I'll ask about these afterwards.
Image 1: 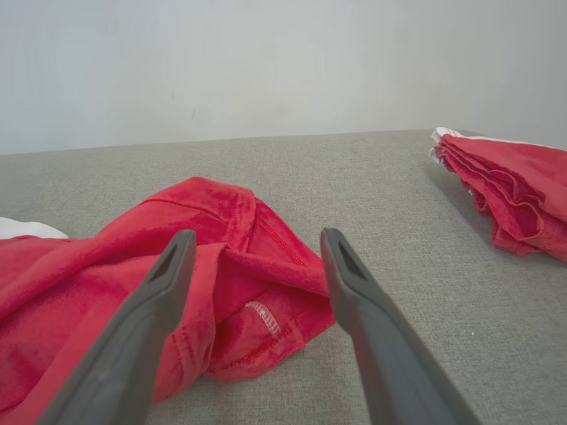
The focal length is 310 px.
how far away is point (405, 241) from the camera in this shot About 0.247 m.
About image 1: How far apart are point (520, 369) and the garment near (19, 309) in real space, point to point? About 0.270 m.
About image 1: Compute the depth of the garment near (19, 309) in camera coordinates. About 0.149 m.
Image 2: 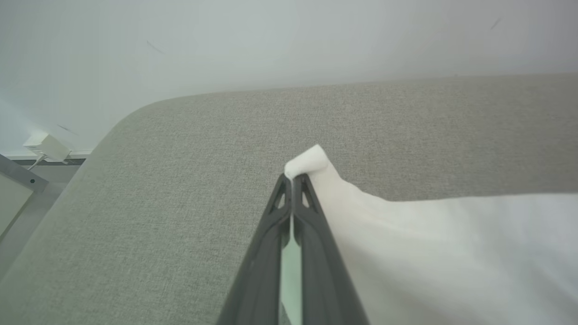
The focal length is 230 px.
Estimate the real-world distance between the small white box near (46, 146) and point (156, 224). About 0.832 m.
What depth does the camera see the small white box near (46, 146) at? About 0.682 m.
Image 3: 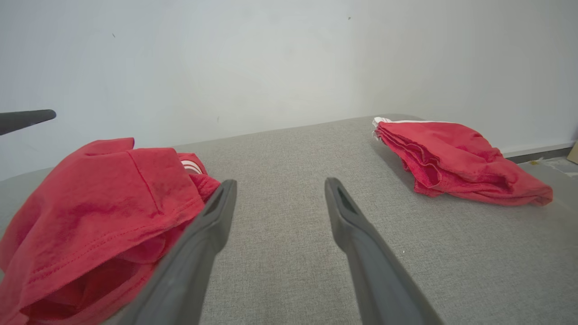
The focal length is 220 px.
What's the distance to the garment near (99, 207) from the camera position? About 0.166 m.
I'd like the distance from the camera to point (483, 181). About 0.232 m.
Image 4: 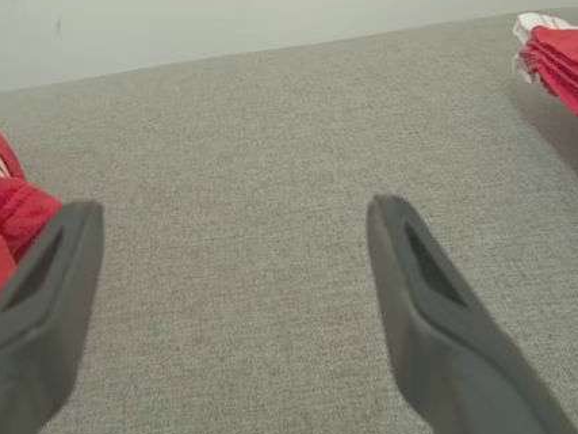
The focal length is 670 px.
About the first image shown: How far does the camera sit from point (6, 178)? About 0.357 m.
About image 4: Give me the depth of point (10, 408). About 0.074 m.
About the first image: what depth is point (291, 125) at About 0.627 m.
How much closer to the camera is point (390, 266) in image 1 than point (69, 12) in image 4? 0.394 m.
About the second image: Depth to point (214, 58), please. About 0.435 m.
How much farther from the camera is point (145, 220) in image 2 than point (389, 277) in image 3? 0.129 m.
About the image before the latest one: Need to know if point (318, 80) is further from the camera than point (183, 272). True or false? True.
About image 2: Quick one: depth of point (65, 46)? About 0.449 m.
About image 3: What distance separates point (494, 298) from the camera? About 0.165 m.
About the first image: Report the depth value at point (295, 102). About 0.606 m.
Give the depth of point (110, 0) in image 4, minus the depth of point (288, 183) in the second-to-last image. 0.320 m.
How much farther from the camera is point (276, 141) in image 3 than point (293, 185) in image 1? 0.098 m.
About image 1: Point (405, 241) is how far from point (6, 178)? About 0.452 m.
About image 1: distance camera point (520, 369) About 0.168 m.
